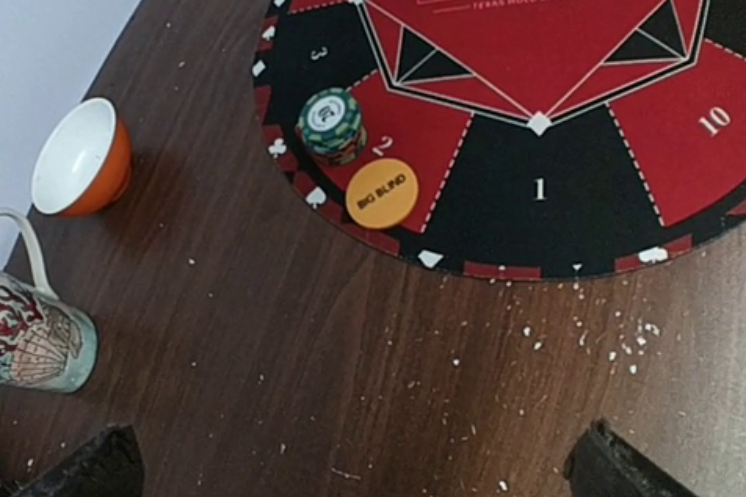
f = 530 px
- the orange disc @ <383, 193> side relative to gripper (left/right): right
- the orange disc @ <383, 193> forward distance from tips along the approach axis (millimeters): 241
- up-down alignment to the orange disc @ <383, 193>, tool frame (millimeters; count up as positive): -54
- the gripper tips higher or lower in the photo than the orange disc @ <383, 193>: lower
